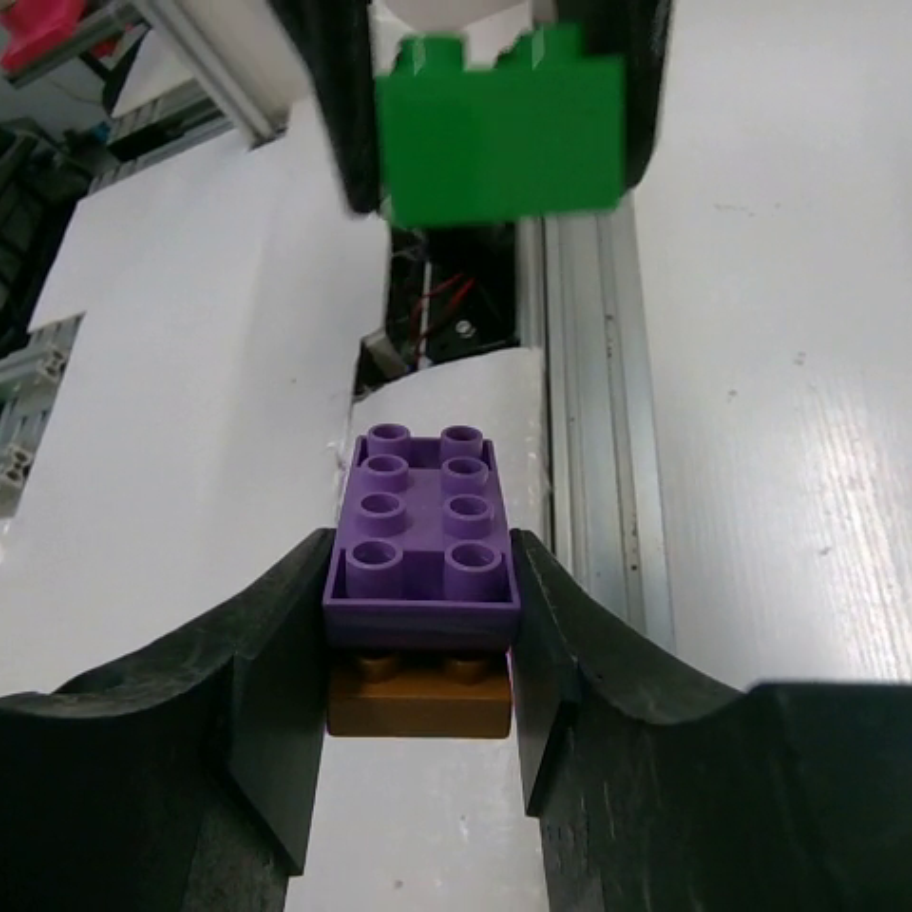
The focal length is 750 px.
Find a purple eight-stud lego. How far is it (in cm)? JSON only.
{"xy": [422, 534], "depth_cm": 13.3}
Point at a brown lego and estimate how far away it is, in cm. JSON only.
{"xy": [420, 698], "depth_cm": 12.3}
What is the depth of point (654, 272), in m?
0.488
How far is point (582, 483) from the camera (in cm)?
44.5
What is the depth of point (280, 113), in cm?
79.0
